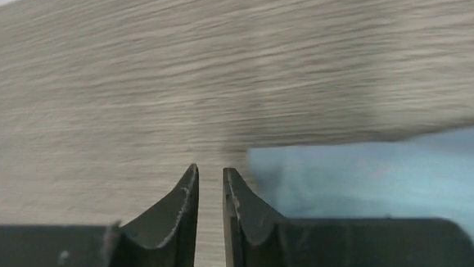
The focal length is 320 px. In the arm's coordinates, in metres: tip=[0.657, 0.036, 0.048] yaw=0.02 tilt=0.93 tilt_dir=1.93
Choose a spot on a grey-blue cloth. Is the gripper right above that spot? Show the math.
Grey-blue cloth: at (424, 175)
Going straight down, the gripper lands at: (228, 169)
Offset right in the image ≈ 0.088 m
Offset up in the image ≈ 0.001 m
Image right, in the arm's axes = (cos(yaw), sin(yaw)) = (cos(0.02), sin(0.02)) = (1.000, 0.020)
Image up, in the arm's axes = (-sin(yaw), cos(yaw)) = (-0.020, 1.000)
Move = offset right · image right + offset up · image up = 0.088 · (1.000, 0.020) + 0.001 · (-0.020, 1.000) = (0.088, 0.003) m
New position = tip + move = (0.657, 0.036) + (0.088, 0.003) = (0.745, 0.039) m
Length of the move = √(0.088² + 0.003²) = 0.088 m
Lined up (within 0.02 m)? 0.088 ≥ 0.02, so no
